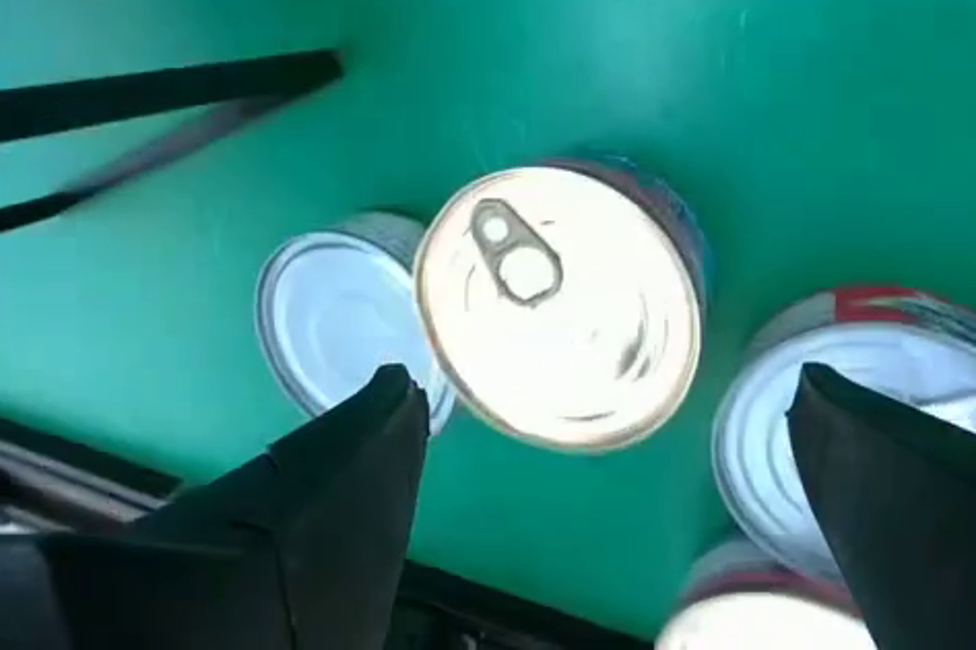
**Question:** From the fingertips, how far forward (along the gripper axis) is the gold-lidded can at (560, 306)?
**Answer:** around 84 mm

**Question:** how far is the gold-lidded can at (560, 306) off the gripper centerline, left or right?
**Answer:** 6 mm to the left

